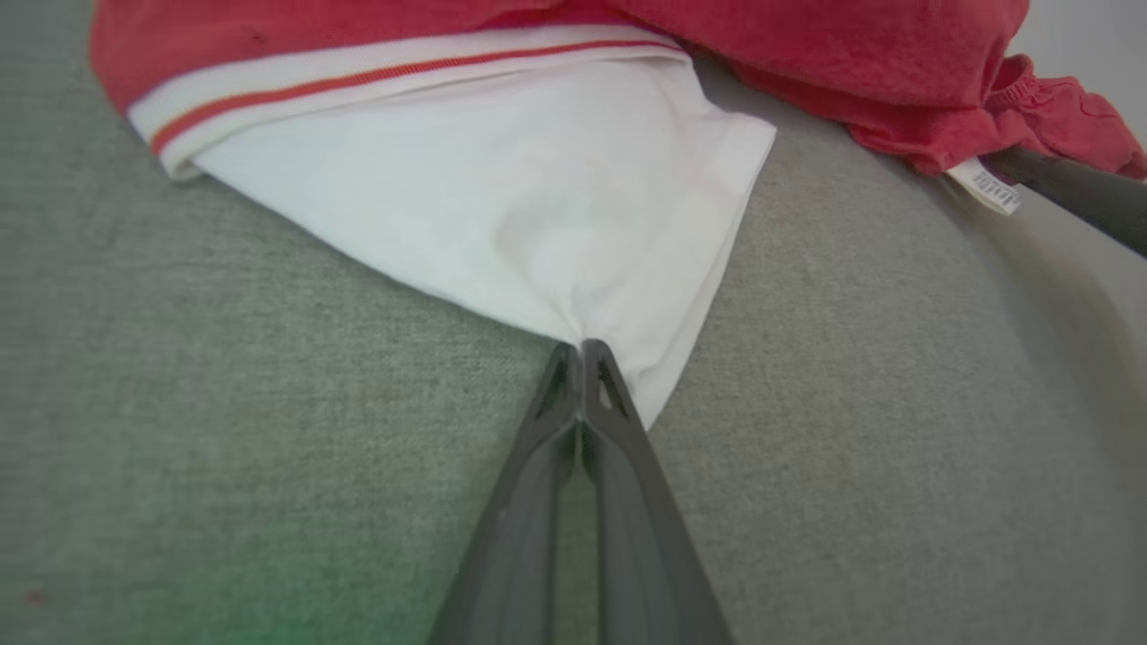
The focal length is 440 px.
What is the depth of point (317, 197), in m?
0.094
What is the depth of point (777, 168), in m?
0.164
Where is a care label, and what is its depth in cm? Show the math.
Location: (993, 193)
Endpoints: (959, 164), (1014, 209)
Size in the image = sqrt((1014 - 959)**2 + (209 - 164)**2) = 71 px
Actual size ~ 3.0 cm
Depth = focal length * actual size / size in the image = 440 * 3.0 / 71 = 18.6 cm
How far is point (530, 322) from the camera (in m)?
0.099
